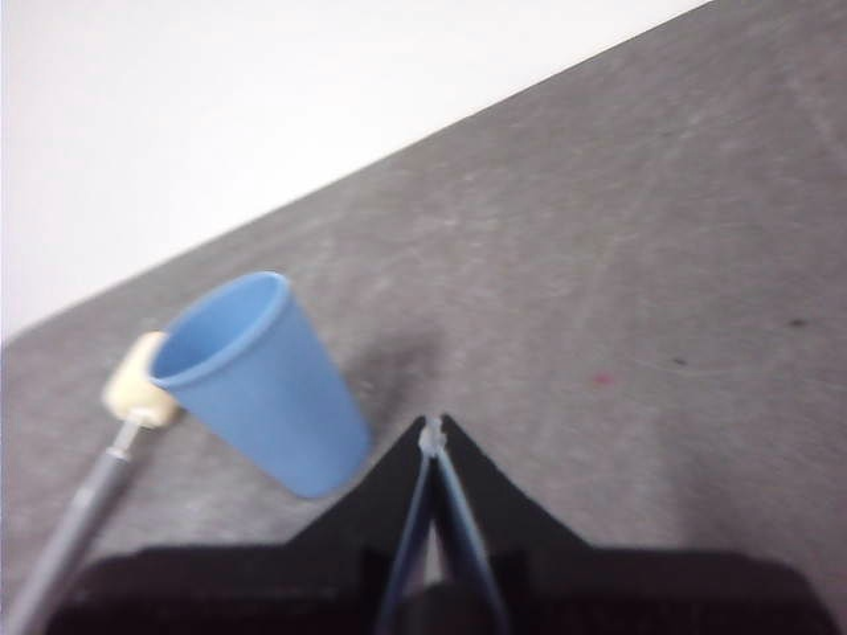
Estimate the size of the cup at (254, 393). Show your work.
Actual span ≈ 12.4 cm
Edges: (202, 298), (311, 496)
Apparent span = √((311 - 202)² + (496 - 298)²) = 226 px
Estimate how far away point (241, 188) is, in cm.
79.0
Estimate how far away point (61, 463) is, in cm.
51.4
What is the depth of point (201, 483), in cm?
39.2
